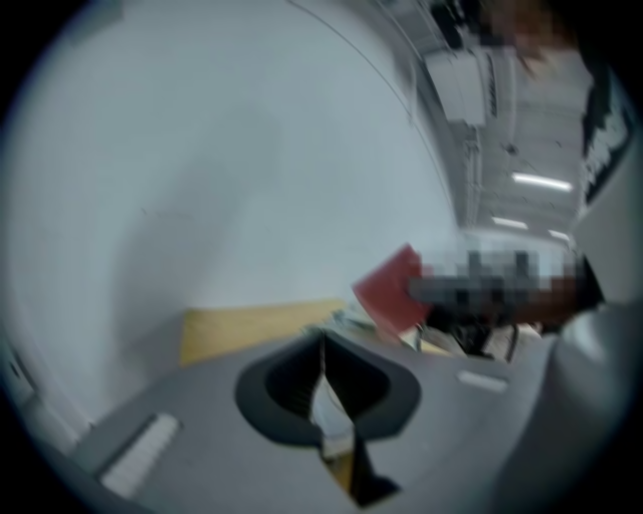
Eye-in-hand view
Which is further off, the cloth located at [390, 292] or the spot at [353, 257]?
Of the cloth located at [390, 292] and the spot at [353, 257], the more distant from the viewpoint is the spot at [353, 257].
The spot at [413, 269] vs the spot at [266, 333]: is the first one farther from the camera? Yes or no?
no
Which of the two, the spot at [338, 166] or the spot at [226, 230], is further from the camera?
Out of the spot at [338, 166] and the spot at [226, 230], the one further from the camera is the spot at [338, 166].
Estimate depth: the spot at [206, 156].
The spot at [206, 156] sits 28.6 centimeters from the camera.
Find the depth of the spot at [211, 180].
The camera depth at the spot at [211, 180] is 31.2 centimeters.
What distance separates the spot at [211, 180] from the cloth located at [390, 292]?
A straight line from the spot at [211, 180] to the cloth located at [390, 292] would be 45.9 centimeters long.
